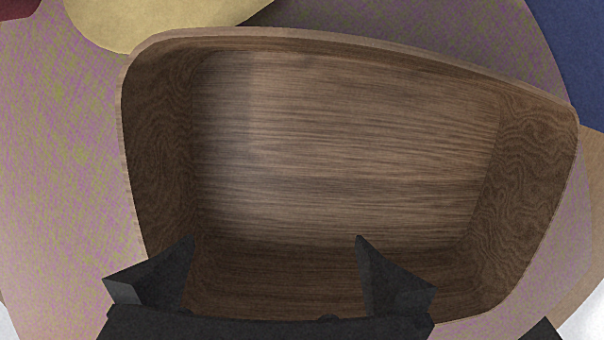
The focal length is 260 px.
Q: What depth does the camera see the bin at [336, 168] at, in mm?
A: 184
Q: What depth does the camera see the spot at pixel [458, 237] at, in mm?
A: 213
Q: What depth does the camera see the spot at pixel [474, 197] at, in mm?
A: 198
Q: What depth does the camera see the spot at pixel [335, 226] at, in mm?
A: 202
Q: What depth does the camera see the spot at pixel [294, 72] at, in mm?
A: 159
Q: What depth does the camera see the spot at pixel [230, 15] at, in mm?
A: 129
